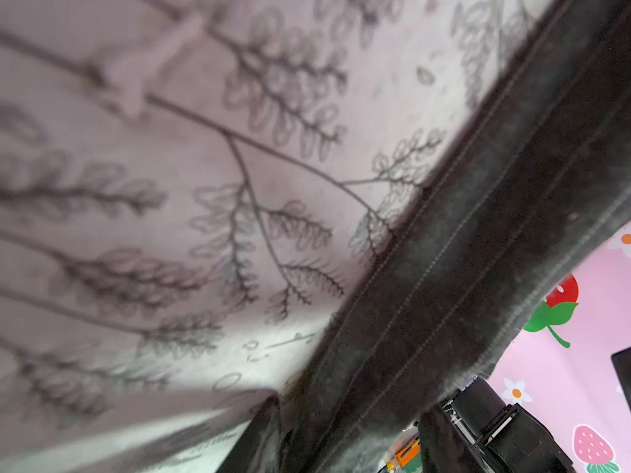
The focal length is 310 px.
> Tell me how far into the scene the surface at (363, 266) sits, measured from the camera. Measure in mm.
In this image, the depth of the surface at (363, 266) is roughly 74 mm.
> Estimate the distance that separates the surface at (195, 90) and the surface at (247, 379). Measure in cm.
As the crow flies, the surface at (195, 90) to the surface at (247, 379) is 6.5 cm.
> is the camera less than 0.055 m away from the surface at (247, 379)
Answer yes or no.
no
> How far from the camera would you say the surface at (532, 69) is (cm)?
Measured from the camera, the surface at (532, 69) is 5.2 cm away.
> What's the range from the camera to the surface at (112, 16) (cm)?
Along the camera's viewing axis, the surface at (112, 16) is 2.8 cm out.
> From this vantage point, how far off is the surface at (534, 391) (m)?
From the viewpoint of this photo, the surface at (534, 391) is 0.618 m away.
